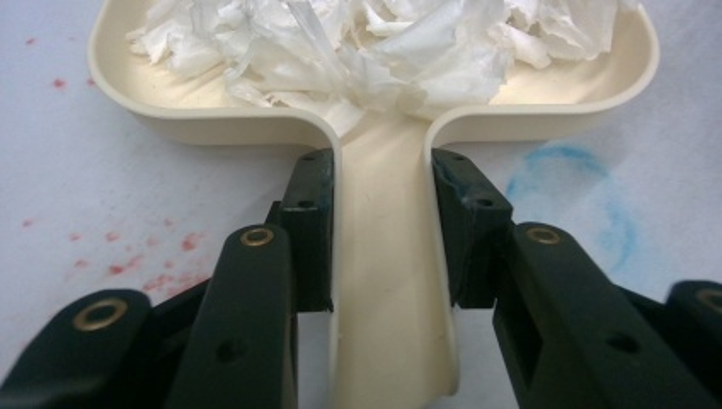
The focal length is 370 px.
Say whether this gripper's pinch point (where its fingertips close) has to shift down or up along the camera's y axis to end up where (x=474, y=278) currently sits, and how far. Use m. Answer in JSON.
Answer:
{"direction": "down", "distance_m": 0.020}

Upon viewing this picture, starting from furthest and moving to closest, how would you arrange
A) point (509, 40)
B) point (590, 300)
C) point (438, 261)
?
1. point (509, 40)
2. point (438, 261)
3. point (590, 300)

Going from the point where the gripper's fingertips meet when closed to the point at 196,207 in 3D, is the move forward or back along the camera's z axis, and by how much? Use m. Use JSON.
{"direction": "forward", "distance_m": 0.020}

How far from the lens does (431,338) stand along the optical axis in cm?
8.7

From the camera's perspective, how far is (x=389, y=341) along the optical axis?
0.292 feet

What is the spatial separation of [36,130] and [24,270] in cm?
5.1

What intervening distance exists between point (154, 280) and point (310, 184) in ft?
0.241

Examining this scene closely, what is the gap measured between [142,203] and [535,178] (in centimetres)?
13.9

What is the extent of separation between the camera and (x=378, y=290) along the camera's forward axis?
0.093 metres

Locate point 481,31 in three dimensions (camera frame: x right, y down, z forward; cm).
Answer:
(3.4, -4.9, 10.4)

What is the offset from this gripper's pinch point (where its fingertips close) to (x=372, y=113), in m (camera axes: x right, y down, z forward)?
(-0.002, -0.022, 0.001)

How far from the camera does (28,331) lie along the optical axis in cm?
11.6

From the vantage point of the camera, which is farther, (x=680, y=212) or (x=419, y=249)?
(x=680, y=212)

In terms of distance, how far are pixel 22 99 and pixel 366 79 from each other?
0.437 feet

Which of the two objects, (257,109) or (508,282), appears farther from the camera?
(257,109)

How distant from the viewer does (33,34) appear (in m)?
0.144

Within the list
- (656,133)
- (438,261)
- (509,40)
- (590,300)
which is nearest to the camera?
(590,300)

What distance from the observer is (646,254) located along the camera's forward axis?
4.93 inches

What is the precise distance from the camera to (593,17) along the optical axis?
0.361 ft

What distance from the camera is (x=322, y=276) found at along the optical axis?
7.7 centimetres

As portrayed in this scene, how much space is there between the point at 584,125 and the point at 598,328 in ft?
0.231

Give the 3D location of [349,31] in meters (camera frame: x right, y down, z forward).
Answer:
(-0.004, -0.055, 0.117)

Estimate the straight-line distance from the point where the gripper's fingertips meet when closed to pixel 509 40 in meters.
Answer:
0.062

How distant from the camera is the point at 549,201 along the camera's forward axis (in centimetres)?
13.0

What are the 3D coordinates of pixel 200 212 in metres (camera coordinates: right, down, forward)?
(-0.055, 0.002, 0.127)

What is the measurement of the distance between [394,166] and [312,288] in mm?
43

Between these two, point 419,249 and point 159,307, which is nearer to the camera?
point 159,307
